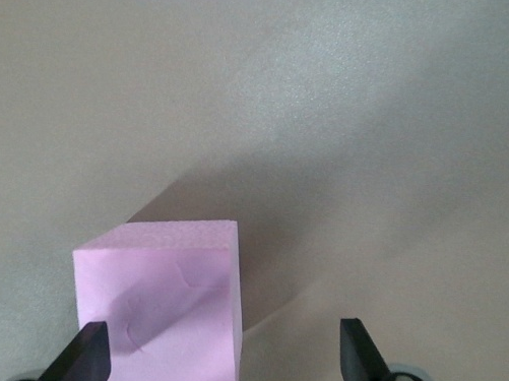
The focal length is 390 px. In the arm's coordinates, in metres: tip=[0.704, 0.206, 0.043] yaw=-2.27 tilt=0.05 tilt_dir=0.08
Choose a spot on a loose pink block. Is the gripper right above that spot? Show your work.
Loose pink block: at (161, 318)
Where the gripper would land: (225, 325)
Gap right in the picture ≈ -0.024 m
Gap up in the picture ≈ 0.007 m
Picture right, in the arm's axes = (cos(yaw), sin(yaw)) = (cos(-2.27), sin(-2.27)) = (-0.644, -0.765)
Picture up, in the arm's axes = (-sin(yaw), cos(yaw)) = (0.765, -0.644)
Move = gap right × picture right + gap up × picture up = -0.024 × (-0.644, -0.765) + 0.007 × (0.765, -0.644) = (0.021, 0.014) m
Goal = tip + move = (0.704, 0.206) + (0.021, 0.014) = (0.725, 0.220) m
Distance to move = √(0.021² + 0.014²) = 0.025 m
Lined up (within 0.02 m)? 0.025 ≥ 0.02, so no
